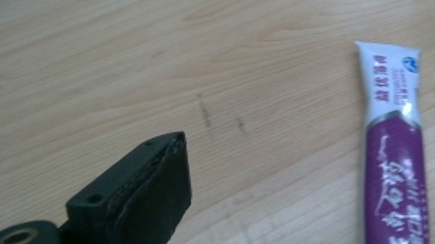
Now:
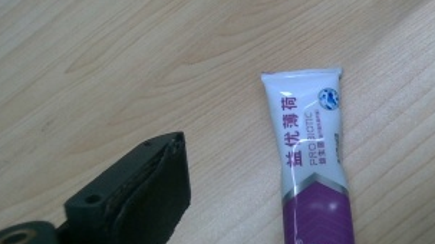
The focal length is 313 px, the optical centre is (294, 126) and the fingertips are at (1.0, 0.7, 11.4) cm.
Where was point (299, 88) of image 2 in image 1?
[388, 52]
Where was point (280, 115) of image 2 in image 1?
[371, 66]
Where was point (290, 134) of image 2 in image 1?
[380, 78]
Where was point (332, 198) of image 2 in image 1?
[410, 131]
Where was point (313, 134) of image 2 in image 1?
[398, 83]
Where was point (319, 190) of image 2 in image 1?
[400, 123]
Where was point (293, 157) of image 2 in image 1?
[381, 94]
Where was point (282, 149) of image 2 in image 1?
[371, 89]
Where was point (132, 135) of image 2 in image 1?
[230, 72]
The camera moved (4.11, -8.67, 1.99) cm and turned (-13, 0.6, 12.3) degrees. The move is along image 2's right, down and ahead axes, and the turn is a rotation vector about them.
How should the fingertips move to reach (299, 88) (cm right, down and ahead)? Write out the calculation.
In image 1: (388, 52)
Lens distortion: small
Corrected for the turn = (388, 52) rotated by (13, -0.6, -12.3) degrees = (365, -48)
Parallax in y = -48 - 88 = -136 px
Pixels from centre = -48 - 126 = -174 px
Depth = (focal length * move down - pixels from centre * move ahead) / parallax = (313 * (-8.67) - (-174) * 1.99) / (-136) = (-2713.71 - (-346.26)) / (-136) = -2367.45 / (-136) = 17.4 cm
Right of the camera = (x - centre x) * depth / focal length = (299 - 294) * 17.4 / 313 = 0.3 cm
Down from the camera = (y - centre y) * depth / focal length = (88 - 126) * 17.4 / 313 = -2.1 cm
Offset = (right, down, depth) - fingertips = (0.3, -2.1, 17.4) - (1.0, 0.7, 11.4) = (-0.7, -2.8, 6.0) cm
Between the fingers? no
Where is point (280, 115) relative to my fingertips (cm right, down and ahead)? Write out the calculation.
In image 1: (371, 66)
Lens distortion: small
Corrected for the turn = (371, 66) rotated by (13, -0.6, -12.3) degrees = (350, -28)
Parallax in y = -28 - 115 = -143 px
Pixels from centre = -28 - 126 = -154 px
Depth = (focal length * move down - pixels from centre * move ahead) / parallax = (313 * (-8.67) - (-154) * 1.99) / (-143) = (-2713.71 - (-306.46)) / (-143) = -2407.25 / (-143) = 16.8 cm
Right of the camera = (x - centre x) * depth / focal length = (280 - 294) * 16.8 / 313 = -0.8 cm
Down from the camera = (y - centre y) * depth / focal length = (115 - 126) * 16.8 / 313 = -0.6 cm
Offset = (right, down, depth) - fingertips = (-0.8, -0.6, 16.8) - (1.0, 0.7, 11.4) = (-1.8, -1.3, 5.4) cm
Between the fingers? no
